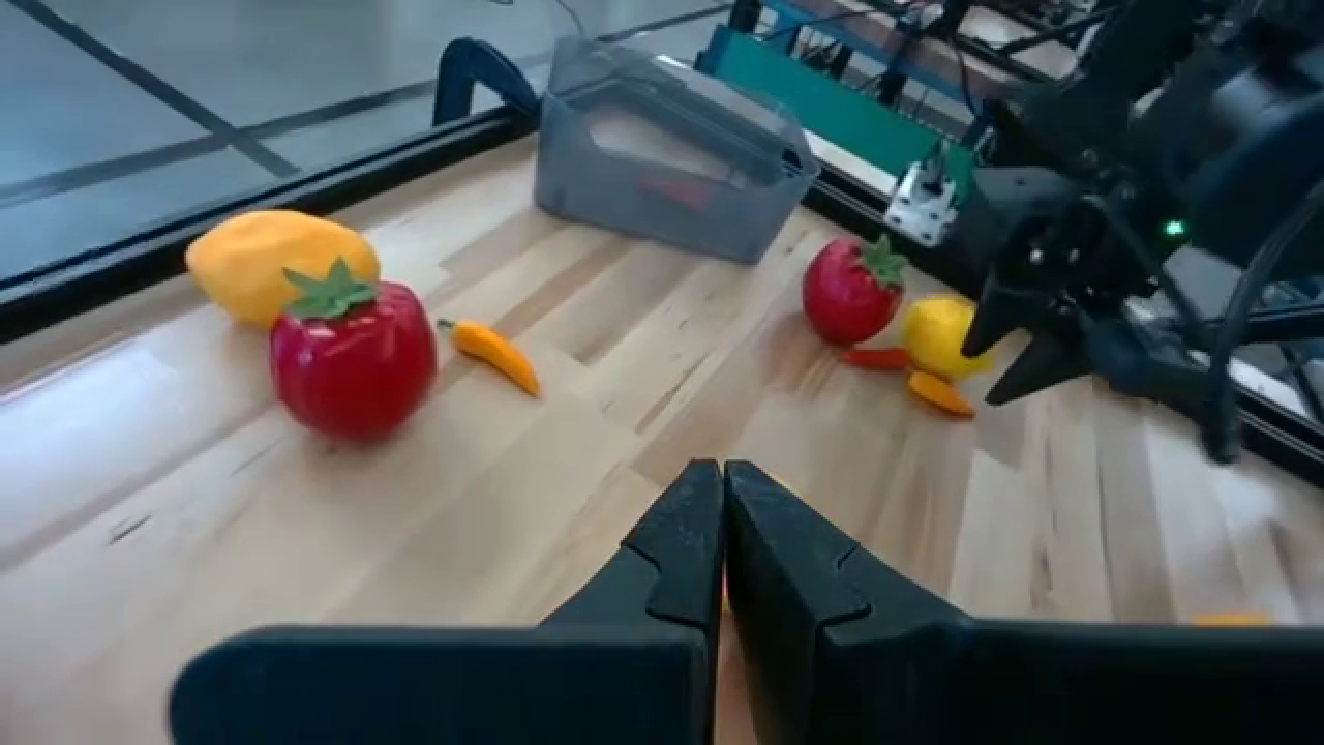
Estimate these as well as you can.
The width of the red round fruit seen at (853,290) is 0.065 meters.
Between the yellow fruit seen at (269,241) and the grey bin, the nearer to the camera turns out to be the yellow fruit.
